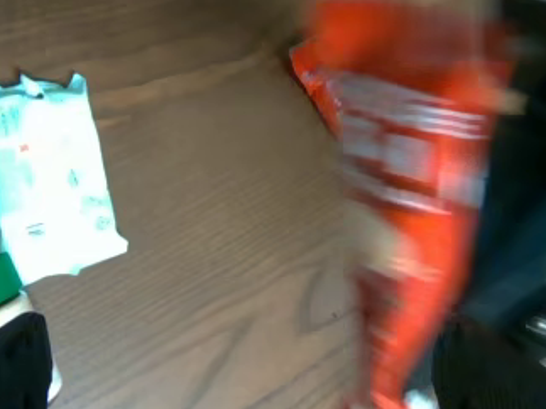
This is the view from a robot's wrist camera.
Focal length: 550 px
| finger-to-pale green pouch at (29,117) gap | 11 inches |
